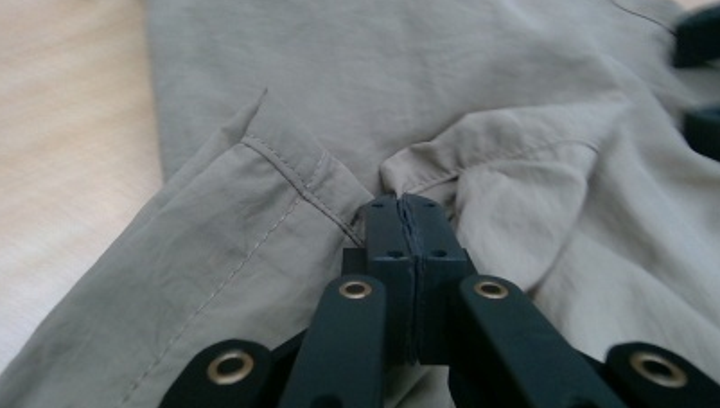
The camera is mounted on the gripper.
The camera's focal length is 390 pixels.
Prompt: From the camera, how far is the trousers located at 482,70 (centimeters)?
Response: 15.2

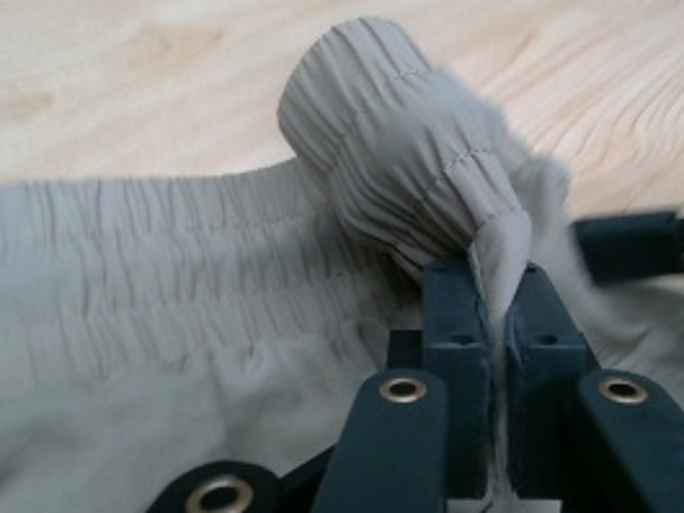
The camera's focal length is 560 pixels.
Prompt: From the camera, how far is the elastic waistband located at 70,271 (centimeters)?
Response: 16.7

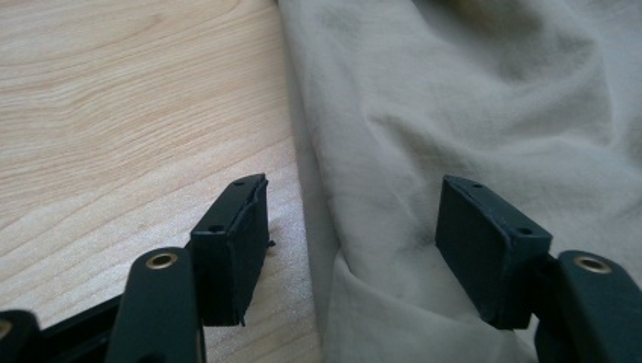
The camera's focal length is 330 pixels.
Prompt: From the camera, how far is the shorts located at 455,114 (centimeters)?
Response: 12.1

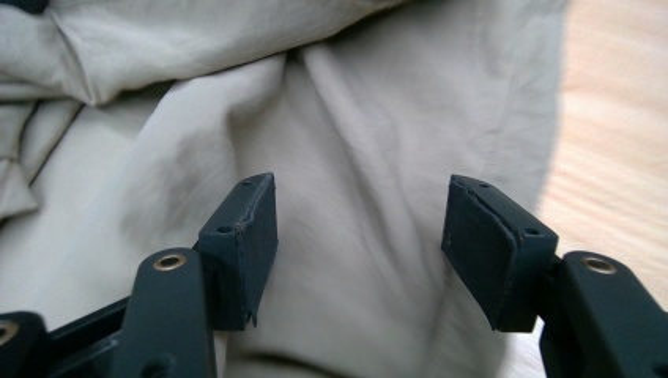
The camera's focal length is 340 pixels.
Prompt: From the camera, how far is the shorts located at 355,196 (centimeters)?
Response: 11.8

